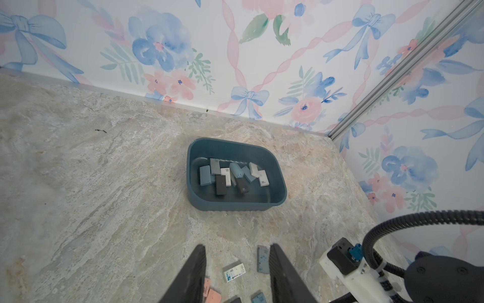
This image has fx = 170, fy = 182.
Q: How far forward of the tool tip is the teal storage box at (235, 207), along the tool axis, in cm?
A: 21.5 cm.
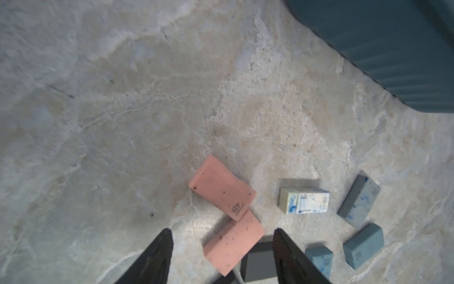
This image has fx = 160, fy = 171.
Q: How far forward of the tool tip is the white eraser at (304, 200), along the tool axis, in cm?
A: 3.3 cm.
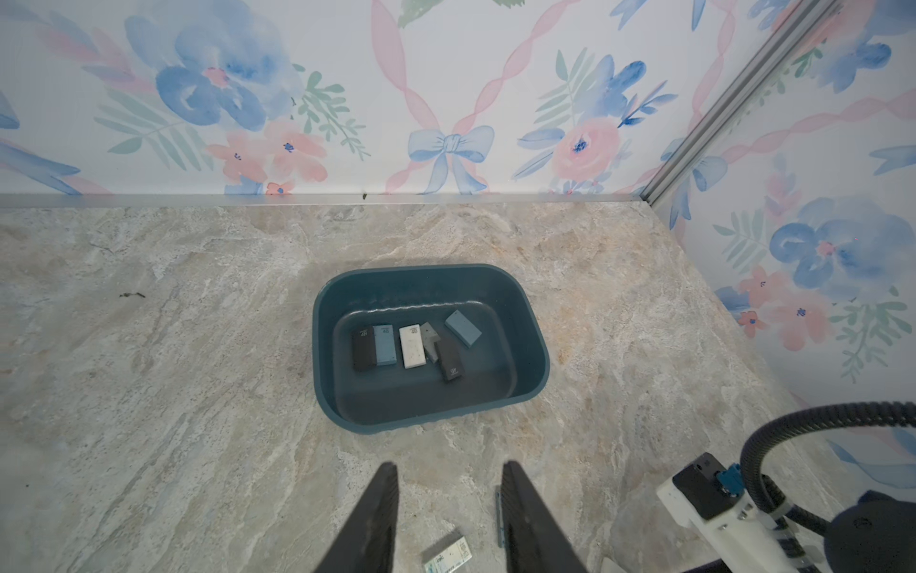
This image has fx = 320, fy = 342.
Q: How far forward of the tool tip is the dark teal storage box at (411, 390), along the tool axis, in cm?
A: 21.6 cm.
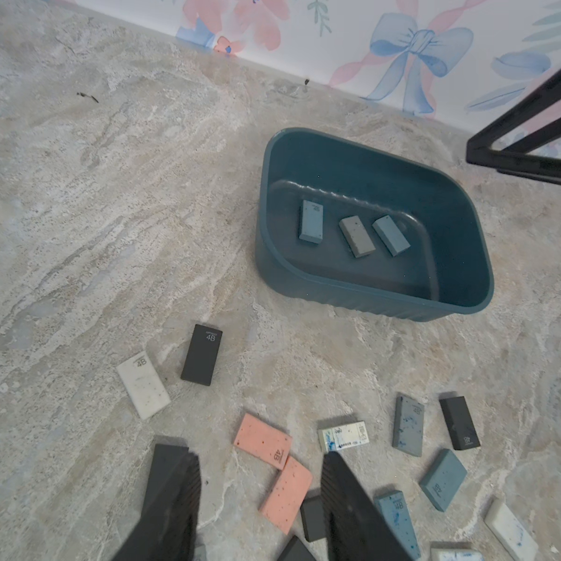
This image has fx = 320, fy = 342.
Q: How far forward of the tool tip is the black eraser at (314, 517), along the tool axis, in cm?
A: 7.7 cm.
